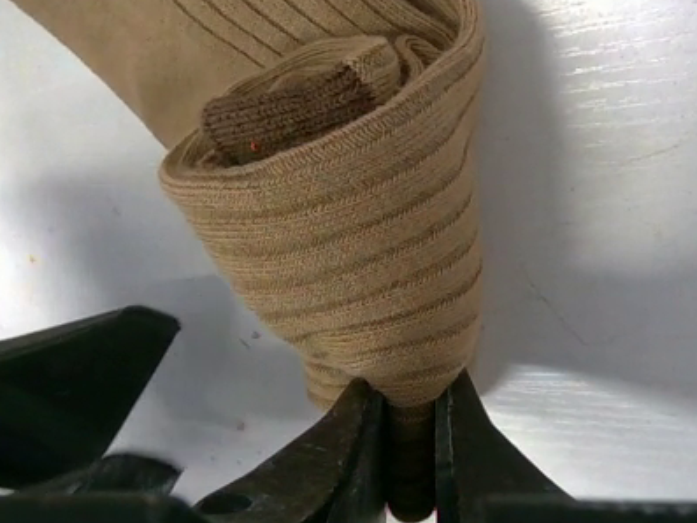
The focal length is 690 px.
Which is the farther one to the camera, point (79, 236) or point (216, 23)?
point (79, 236)

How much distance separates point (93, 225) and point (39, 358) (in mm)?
48

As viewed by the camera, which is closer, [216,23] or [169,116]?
[216,23]

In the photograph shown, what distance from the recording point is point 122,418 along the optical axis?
20.2 centimetres

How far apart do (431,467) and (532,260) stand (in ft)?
0.206

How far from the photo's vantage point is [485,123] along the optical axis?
0.429ft

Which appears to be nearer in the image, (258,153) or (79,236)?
(258,153)

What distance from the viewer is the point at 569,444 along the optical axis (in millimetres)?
153

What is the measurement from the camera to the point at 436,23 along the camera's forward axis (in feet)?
0.394

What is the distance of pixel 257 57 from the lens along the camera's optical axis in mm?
140

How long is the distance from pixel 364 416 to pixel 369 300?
0.74 inches

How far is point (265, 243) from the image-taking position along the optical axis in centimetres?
11.4

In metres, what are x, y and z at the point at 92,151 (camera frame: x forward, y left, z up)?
(0.203, 0.070, 0.030)

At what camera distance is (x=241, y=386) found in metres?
0.214

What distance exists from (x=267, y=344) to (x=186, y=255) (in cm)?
3.3

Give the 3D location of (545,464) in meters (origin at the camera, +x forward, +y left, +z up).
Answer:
(0.159, -0.047, -0.049)

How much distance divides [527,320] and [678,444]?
41 millimetres

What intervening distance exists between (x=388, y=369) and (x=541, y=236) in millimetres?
42

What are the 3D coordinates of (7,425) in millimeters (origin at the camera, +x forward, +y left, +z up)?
(196, 91, -44)

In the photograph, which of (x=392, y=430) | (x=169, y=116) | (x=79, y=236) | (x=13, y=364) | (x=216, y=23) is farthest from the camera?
(x=79, y=236)

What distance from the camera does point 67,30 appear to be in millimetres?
174

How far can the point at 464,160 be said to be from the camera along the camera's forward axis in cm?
11.3

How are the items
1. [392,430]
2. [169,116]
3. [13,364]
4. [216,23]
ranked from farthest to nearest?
[13,364] > [169,116] > [216,23] > [392,430]
